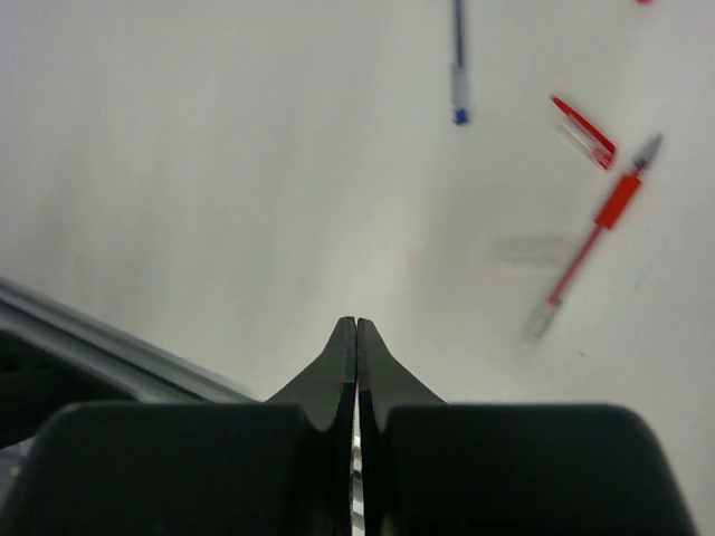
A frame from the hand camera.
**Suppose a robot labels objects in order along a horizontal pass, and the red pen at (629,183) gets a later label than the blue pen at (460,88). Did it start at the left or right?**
left

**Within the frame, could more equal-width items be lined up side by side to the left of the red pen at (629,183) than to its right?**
yes

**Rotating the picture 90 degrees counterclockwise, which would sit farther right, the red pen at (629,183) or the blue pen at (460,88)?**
the red pen

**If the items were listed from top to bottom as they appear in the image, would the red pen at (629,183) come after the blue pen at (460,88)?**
yes

